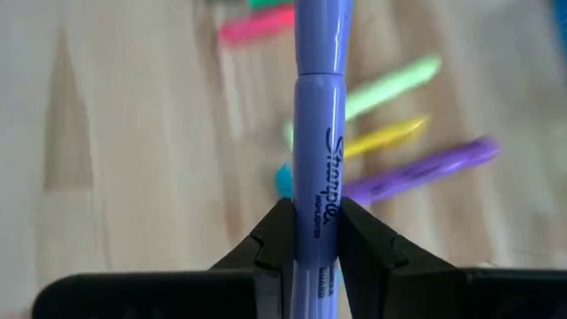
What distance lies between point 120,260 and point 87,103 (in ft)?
0.350

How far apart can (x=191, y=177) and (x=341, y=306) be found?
0.435 feet

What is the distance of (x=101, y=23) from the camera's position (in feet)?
0.666

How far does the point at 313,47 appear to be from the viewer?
0.280ft

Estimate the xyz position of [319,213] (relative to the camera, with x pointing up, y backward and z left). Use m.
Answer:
(-0.017, -0.092, -0.011)

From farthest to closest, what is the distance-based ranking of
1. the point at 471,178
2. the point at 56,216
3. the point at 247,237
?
the point at 471,178 > the point at 56,216 > the point at 247,237

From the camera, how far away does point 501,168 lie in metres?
0.210

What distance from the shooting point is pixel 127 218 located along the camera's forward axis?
190 millimetres

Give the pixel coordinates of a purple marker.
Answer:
(319, 133)

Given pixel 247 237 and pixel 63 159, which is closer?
pixel 247 237

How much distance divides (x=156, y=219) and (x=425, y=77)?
0.212m

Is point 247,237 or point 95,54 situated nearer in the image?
point 247,237

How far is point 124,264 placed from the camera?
187 mm

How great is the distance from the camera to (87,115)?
0.196 meters

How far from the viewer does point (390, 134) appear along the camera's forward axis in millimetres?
200

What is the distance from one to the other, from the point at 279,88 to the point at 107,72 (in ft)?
0.388

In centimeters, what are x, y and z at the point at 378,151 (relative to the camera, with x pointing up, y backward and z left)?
(0.5, -20.5, -6.8)

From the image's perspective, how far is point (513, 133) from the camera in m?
0.214
